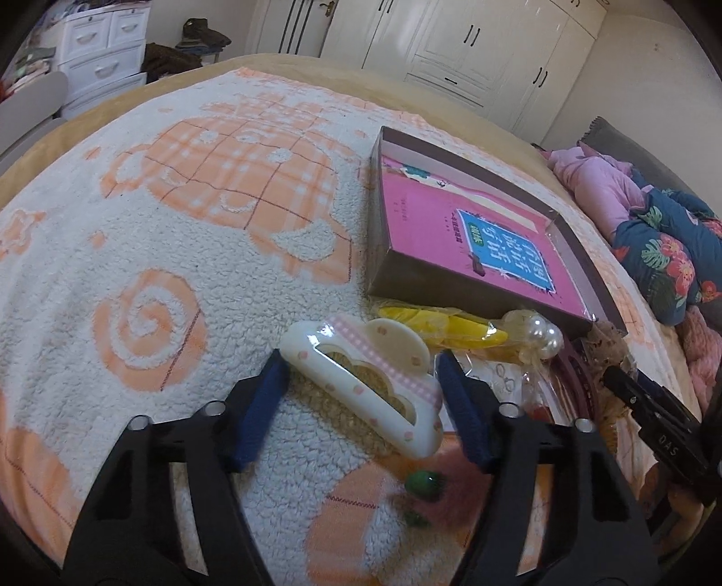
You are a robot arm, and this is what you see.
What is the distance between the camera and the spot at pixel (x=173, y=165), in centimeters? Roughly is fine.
18 cm
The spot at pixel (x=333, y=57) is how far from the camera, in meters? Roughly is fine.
1.84 m
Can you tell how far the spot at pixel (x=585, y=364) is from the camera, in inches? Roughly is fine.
6 in
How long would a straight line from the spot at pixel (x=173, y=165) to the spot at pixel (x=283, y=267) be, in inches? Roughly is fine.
6 in
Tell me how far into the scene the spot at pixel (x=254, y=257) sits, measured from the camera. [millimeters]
152 mm
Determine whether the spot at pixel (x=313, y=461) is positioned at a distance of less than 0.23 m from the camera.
yep
